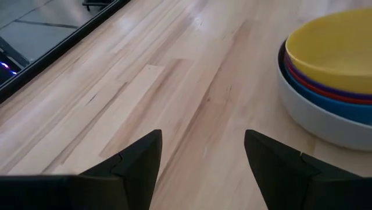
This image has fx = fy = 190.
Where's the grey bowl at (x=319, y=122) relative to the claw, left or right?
From what I can see, right.
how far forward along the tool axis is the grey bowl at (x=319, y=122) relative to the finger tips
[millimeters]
Approx. 53 mm.
